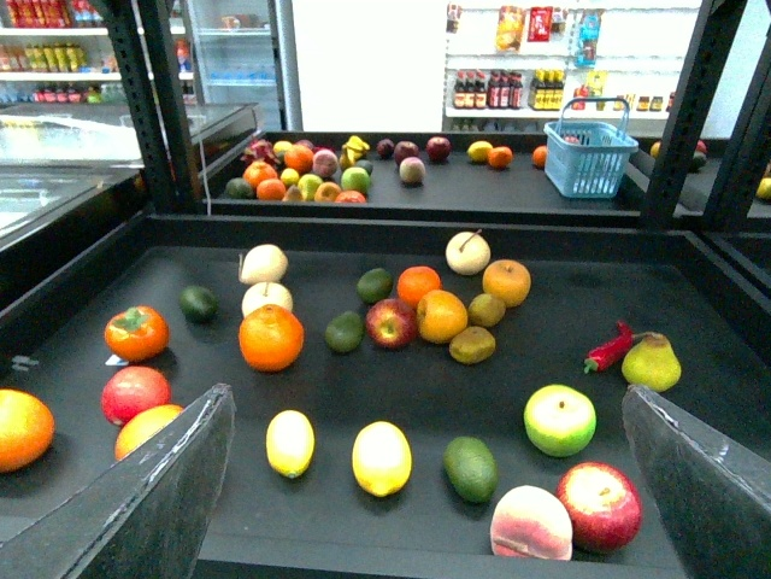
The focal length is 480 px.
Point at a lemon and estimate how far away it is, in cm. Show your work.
Location: (381, 458)
Opposite edges: (382, 421), (382, 497)
Span in pixels = 497 - 421 = 76 px
Actual span ~ 8.3 cm
Depth = focal length * actual span / span in pixels = 480 * 8.3 / 76 = 52.4 cm
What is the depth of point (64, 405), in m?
0.656
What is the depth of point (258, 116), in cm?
196.5
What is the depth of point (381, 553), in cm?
42.2
